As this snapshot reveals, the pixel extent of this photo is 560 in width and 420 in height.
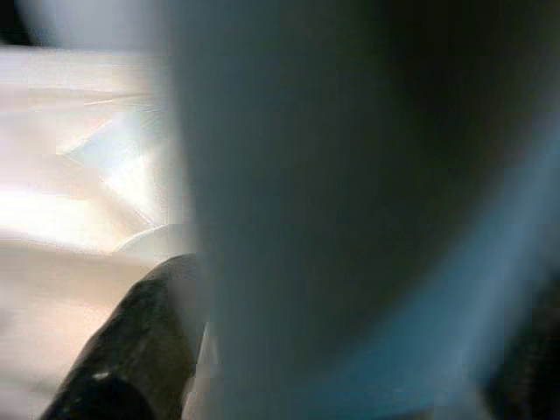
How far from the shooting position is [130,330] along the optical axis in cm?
6.4

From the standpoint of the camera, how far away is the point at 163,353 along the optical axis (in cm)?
6.7

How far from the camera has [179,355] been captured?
0.073 m

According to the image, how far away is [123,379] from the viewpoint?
0.189 feet

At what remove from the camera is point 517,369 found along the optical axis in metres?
0.063

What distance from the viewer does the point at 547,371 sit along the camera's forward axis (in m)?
0.061

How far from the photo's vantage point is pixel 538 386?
59 millimetres
